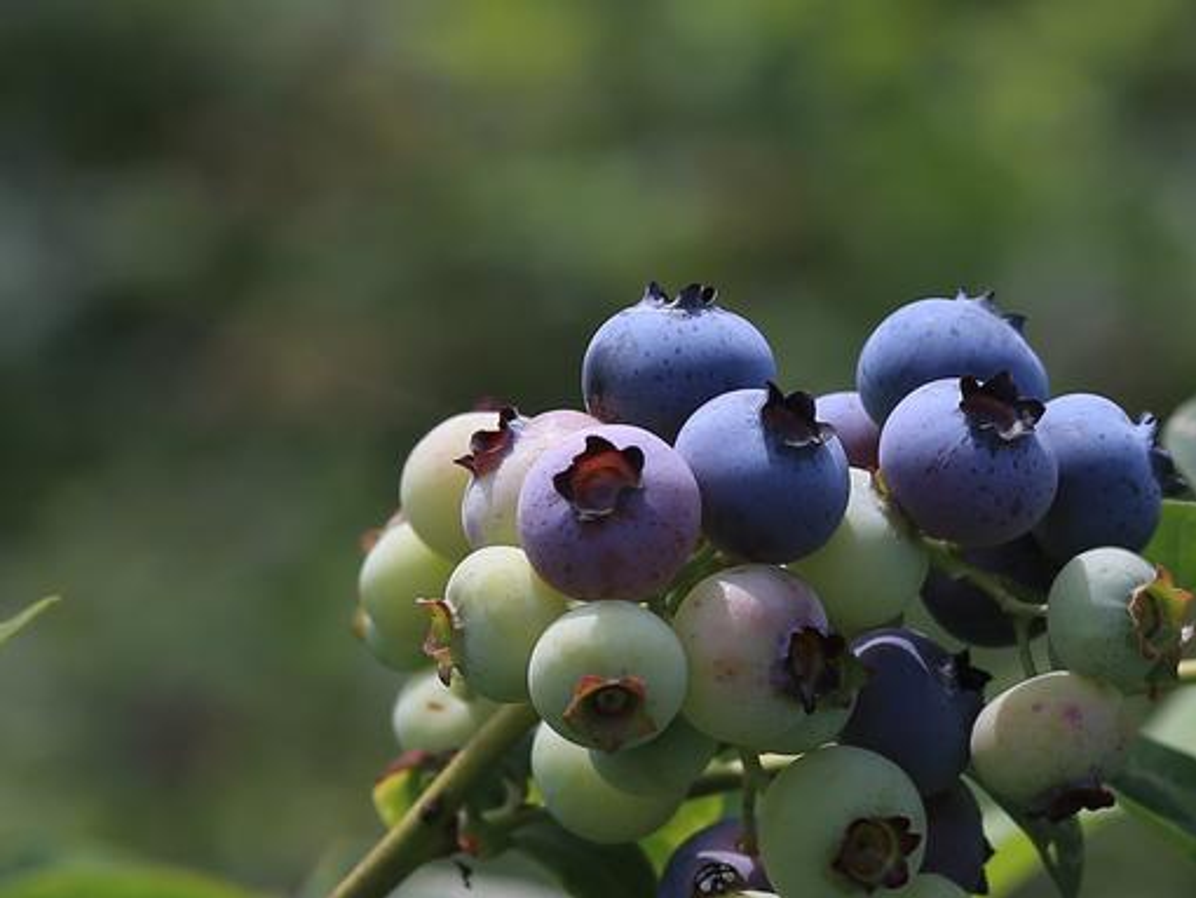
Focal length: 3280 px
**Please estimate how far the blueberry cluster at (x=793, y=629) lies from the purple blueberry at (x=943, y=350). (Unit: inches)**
approximately 1.2 inches

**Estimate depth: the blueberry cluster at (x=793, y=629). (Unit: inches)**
approximately 9.3 inches

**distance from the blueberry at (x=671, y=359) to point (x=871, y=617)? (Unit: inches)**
approximately 1.0 inches

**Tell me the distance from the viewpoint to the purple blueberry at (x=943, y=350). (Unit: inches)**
approximately 9.9 inches

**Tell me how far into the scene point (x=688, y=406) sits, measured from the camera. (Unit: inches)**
approximately 9.8 inches

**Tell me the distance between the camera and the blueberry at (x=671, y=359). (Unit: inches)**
approximately 9.8 inches

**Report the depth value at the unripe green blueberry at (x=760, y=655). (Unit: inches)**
approximately 9.2 inches

